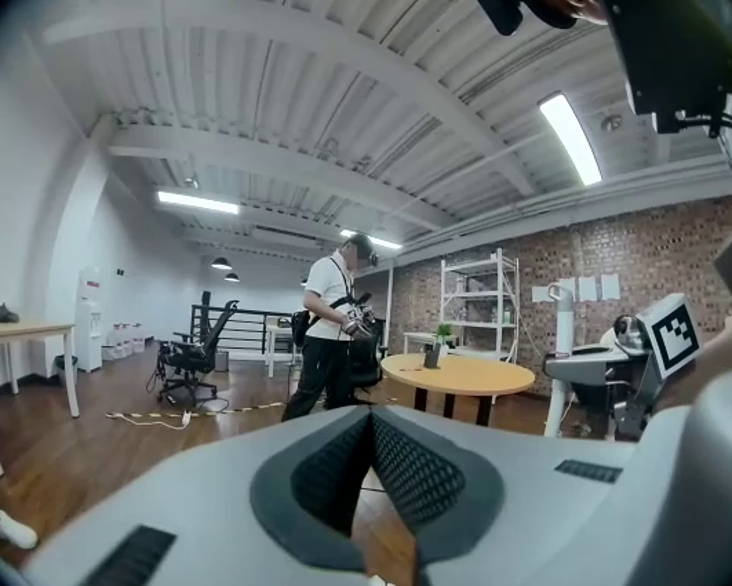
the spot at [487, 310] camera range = 16.4 ft
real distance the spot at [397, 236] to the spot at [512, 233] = 13.0 ft
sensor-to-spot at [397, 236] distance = 24.8 ft
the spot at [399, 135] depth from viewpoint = 10.3 ft
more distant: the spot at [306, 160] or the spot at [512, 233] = the spot at [512, 233]
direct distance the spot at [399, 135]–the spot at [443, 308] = 12.9 ft
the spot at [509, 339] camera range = 14.3 ft
